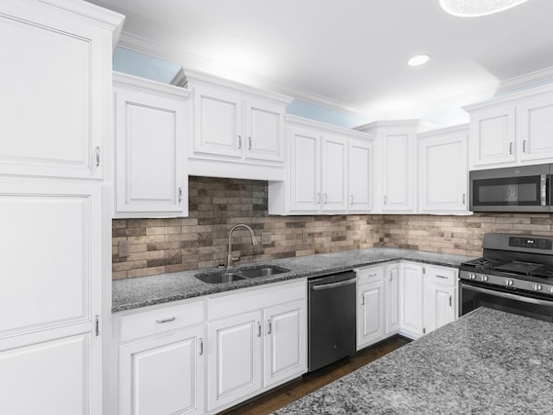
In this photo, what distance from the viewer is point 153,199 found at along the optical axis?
2199 mm

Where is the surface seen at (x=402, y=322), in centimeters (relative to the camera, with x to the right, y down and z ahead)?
(136, 124, 354)

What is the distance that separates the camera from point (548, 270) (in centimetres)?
265

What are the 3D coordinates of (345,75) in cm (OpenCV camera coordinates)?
(66, -127, 315)

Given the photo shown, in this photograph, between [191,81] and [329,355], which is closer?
[191,81]

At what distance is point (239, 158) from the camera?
262cm

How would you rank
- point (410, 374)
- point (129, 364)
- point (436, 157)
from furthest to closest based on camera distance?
point (436, 157) > point (129, 364) > point (410, 374)

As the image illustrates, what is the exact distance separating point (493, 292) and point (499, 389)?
2134 millimetres

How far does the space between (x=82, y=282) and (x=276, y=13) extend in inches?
77.9

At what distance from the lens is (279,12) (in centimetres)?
214

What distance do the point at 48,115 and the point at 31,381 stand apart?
47.8 inches

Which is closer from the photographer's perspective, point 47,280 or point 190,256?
point 47,280

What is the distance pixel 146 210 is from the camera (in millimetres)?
2175

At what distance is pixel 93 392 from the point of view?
63.6 inches

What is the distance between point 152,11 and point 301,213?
1987mm

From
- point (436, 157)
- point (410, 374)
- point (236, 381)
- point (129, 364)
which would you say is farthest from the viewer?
point (436, 157)

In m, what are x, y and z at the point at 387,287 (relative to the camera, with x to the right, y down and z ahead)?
(1.15, 0.84, 3.42)

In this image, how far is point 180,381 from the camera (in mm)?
2014

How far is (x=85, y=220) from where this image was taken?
1.59 metres

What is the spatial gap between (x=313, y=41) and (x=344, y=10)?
0.42 meters

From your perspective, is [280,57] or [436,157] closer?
[280,57]

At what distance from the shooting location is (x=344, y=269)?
2.94 m

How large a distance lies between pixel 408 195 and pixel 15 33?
3.54 m
